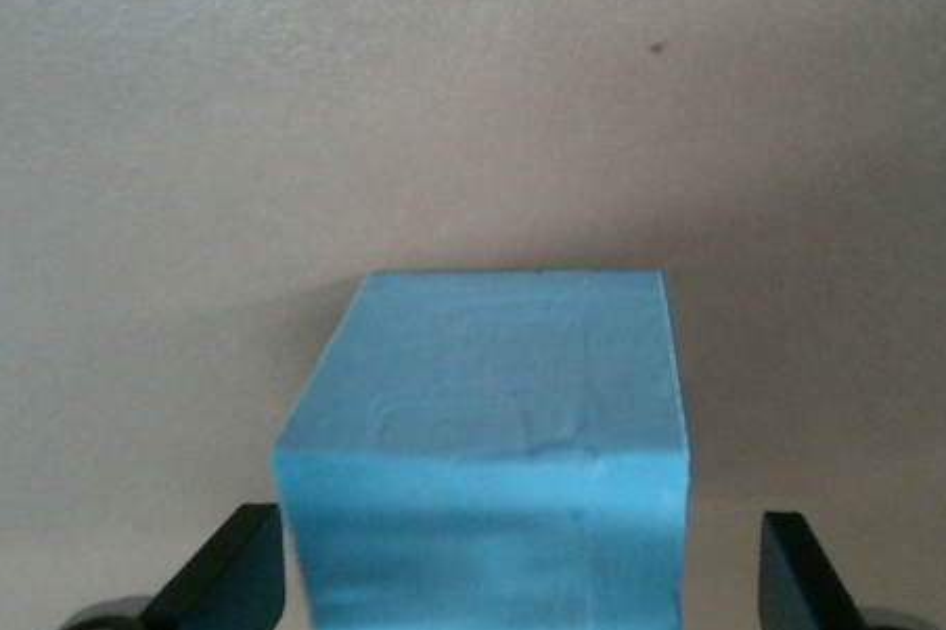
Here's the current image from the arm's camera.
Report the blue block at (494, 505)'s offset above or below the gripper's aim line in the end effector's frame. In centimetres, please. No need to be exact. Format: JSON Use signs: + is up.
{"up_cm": 3}
